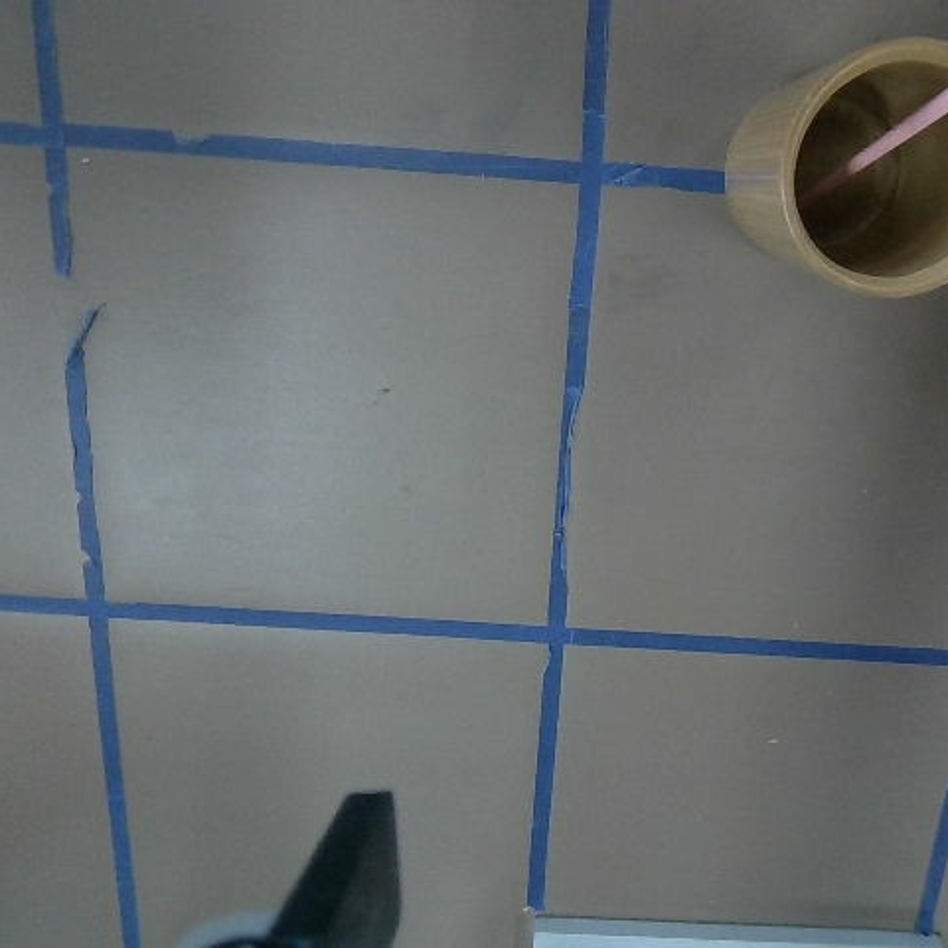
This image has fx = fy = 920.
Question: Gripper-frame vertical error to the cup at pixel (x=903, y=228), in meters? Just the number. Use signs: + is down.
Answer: -0.135

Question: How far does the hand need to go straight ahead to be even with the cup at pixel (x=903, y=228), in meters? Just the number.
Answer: 0.242

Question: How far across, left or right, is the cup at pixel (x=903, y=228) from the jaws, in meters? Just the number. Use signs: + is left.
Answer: -0.114

